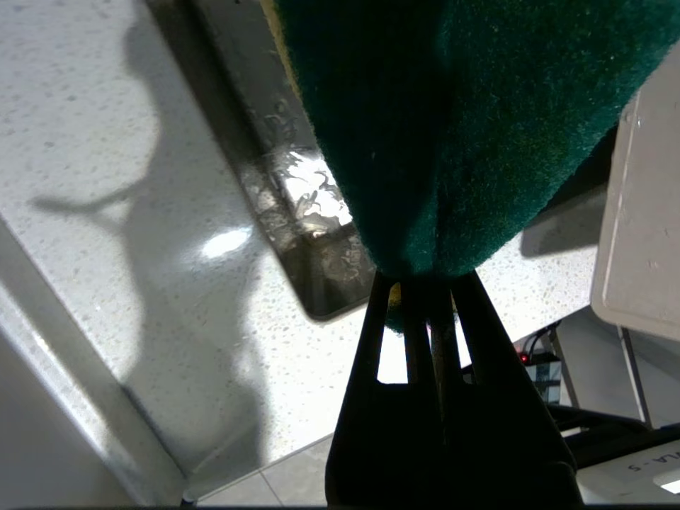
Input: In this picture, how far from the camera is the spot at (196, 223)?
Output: 354 mm.
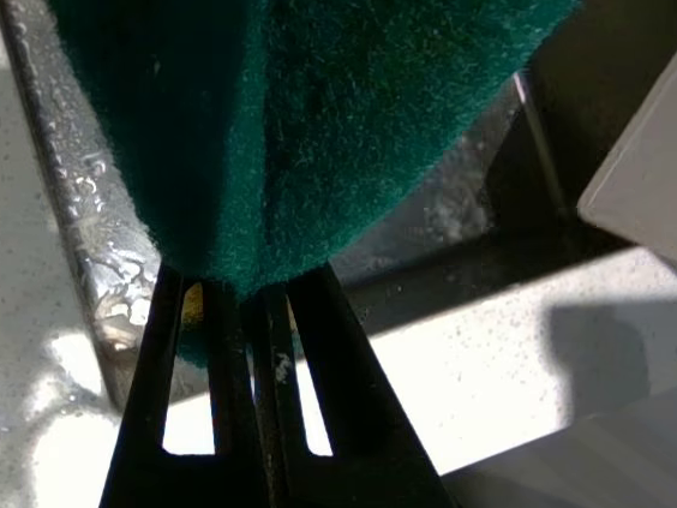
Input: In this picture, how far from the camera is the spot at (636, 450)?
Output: 834 mm.
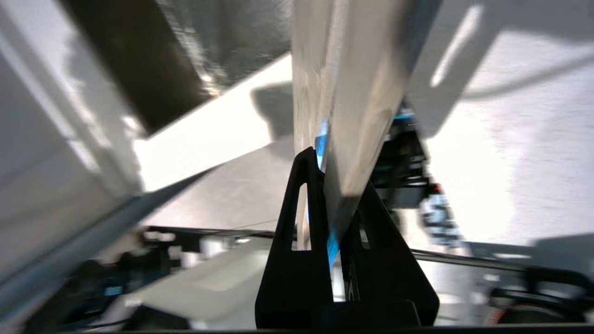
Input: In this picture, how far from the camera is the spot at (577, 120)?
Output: 290 mm.
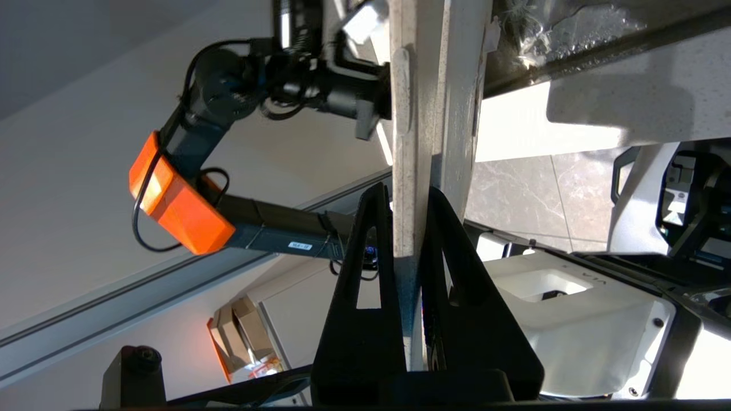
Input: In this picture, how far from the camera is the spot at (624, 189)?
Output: 1046 mm.
